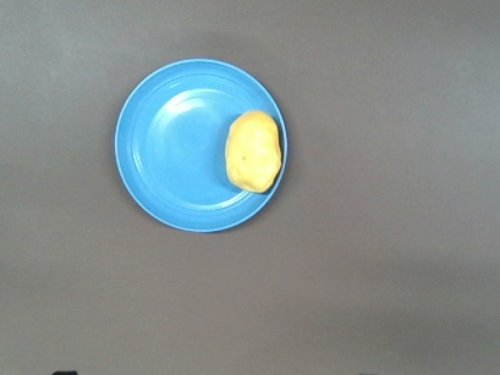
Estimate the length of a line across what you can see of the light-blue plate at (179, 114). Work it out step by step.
Actual span ≈ 20.1 cm
Edges: (201, 59), (201, 231)
Span in the image = 231 − 59 = 172 px
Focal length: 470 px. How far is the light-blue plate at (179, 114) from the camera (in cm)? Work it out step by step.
Distance = focal length × actual span ÷ span in the image = 470 × 20.1 ÷ 172 = 54.9 cm
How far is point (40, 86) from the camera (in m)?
0.562
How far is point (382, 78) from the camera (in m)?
0.561
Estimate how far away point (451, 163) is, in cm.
57.6
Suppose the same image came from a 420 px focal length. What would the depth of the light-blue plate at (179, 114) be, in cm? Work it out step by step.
Distance = focal length × actual span ÷ span in the image = 420 × 20.1 ÷ 172 = 49.1 cm
